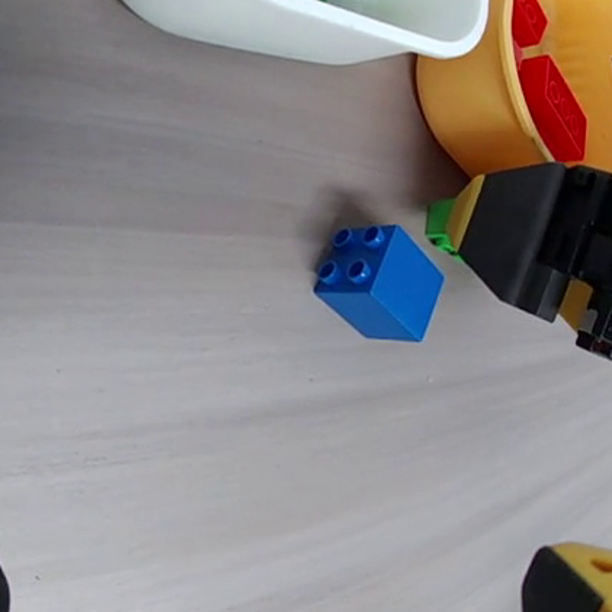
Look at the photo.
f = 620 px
Drag the white tub seen at [422, 2] horizontally toward the nearest side edge of the frame. Which of its sides is at the back, left or right?
left
Suppose the blue brick seen at [378, 278] was the goal and the gripper had been traveling to the right as the camera sees it. Has it overshot or stopped short?
stopped short
